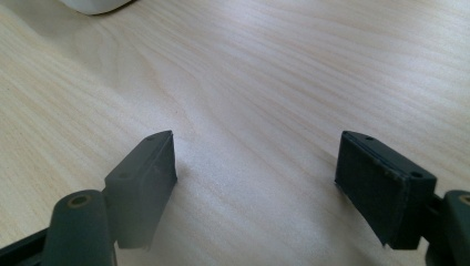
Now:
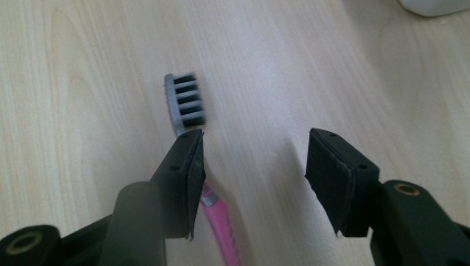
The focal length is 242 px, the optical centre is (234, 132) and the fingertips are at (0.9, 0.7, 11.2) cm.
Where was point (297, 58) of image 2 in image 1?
out of view
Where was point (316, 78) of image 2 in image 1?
[13, 87]
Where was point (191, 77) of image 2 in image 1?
out of view
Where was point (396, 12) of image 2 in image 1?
[83, 19]
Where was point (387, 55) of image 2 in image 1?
[82, 47]
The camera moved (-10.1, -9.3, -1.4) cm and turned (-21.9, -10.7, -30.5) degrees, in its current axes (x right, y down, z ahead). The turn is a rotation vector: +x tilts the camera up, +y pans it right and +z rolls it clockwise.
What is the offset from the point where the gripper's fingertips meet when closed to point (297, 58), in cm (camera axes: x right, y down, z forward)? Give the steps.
Match in image 1: out of view, so can't triangulate
Depth: about 13.5 cm
Right of the camera = (x - centre x) * depth / focal length = (297 - 234) * 13.5 / 242 = 3.5 cm
Down from the camera = (y - centre y) * depth / focal length = (58 - 132) * 13.5 / 242 = -4.1 cm
From the fingertips = (right, down, depth) - fingertips = (3.5, -4.1, 13.5) - (0.9, 0.7, 11.2) = (2.6, -4.8, 2.3) cm
Between the fingers? no
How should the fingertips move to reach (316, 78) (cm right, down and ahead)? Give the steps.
Match in image 1: (13, 87)
Lens distortion: small
Corrected for the turn = (13, 87) rotated by (21.9, 10.7, 30.5) degrees = (122, -117)
Disparity in y = -117 - 78 = -195 px
Pixels from centre = -117 - 132 = -249 px
Depth = (focal length * move down - pixels from centre * move ahead) / disparity = (242 * (-9.3) - (-249) * (-1.4)) / (-195) = (-2250.6 - 348.6) / (-195) = -2599.2 / (-195) = 13.3 cm
Right of the camera = (x - centre x) * depth / focal length = (316 - 234) * 13.3 / 242 = 4.5 cm
Down from the camera = (y - centre y) * depth / focal length = (78 - 132) * 13.3 / 242 = -3.0 cm
From the fingertips = (right, down, depth) - fingertips = (4.5, -3.0, 13.3) - (0.9, 0.7, 11.2) = (3.6, -3.7, 2.1) cm
Between the fingers? no
